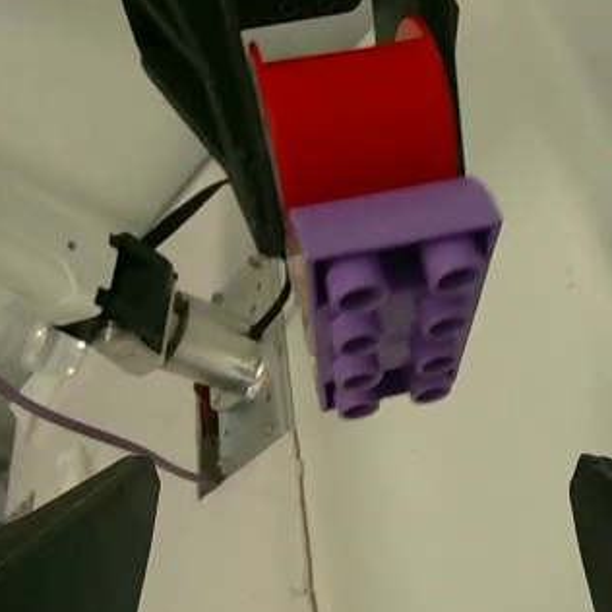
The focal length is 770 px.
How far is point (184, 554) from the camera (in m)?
0.640
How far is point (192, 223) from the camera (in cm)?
83.7
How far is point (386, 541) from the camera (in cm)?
47.4
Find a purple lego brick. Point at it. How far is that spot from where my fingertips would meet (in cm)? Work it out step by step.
Where the fingertips would meet: at (363, 476), depth: about 14.9 cm
Purple lego brick: at (396, 260), depth: about 12.7 cm
Forward = object depth - fingertip depth = 12.7 - 14.9 = -2.2 cm
Right of the fingertips: about 0.6 cm
Down from the fingertips: about -3.9 cm
Straight-line distance = sqrt(forward^2 + right^2 + down^2) = sqrt((-2.2)^2 + 0.6^2 + (-3.9)^2) = 4.5 cm
